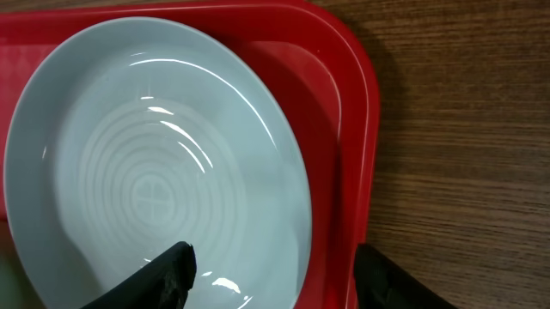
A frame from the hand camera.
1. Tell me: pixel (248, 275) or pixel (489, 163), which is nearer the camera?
pixel (489, 163)
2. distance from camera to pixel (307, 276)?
roughly 14.0 cm
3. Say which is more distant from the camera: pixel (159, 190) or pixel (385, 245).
pixel (159, 190)
